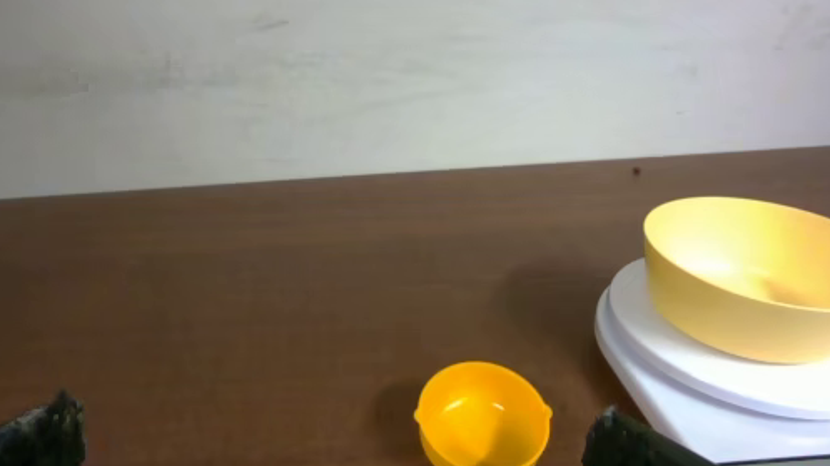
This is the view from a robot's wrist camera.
From the wrist camera, does the bright yellow scoop seen at (x=481, y=408) show up left or right of the gripper? Tell me briefly.
right
From the wrist camera, does the pale yellow bowl seen at (x=760, y=268) show up left or right of the gripper? Tell me briefly.
right
From the wrist camera, does the scale seen at (x=779, y=420) show up left or right of the gripper? Tell me briefly.
right
How far is the pale yellow bowl seen at (x=760, y=268) beyond where the jaws currently end, along the gripper axis? Tell me briefly.
23.0 cm or so.
From the tips of the fingers, how far forward along the approach axis is the scale seen at (x=779, y=420)? Tell me briefly.
13.2 cm more.
